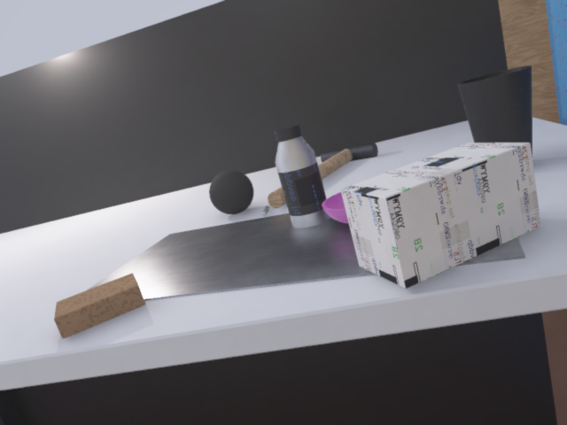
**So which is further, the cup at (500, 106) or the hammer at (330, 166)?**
hammer

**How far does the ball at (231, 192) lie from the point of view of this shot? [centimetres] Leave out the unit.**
66.2

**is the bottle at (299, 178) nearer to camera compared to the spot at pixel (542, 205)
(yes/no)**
no

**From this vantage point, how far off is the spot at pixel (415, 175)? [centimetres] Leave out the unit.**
33.6

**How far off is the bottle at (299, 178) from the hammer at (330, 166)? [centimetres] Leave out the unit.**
28.8

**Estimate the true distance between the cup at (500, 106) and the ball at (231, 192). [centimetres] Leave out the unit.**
36.6

